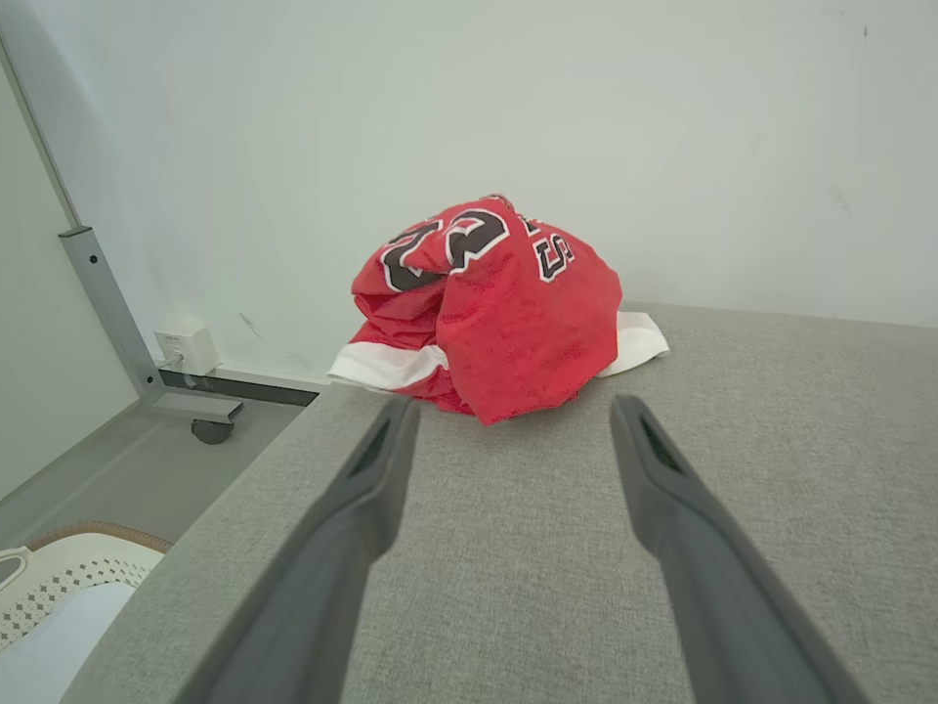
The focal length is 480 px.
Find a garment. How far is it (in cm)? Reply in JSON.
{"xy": [487, 291], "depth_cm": 25.3}
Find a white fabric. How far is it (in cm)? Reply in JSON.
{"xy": [26, 676], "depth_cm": 47.2}
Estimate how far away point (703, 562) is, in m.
0.068
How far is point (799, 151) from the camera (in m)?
0.538
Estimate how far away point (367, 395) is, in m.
0.363
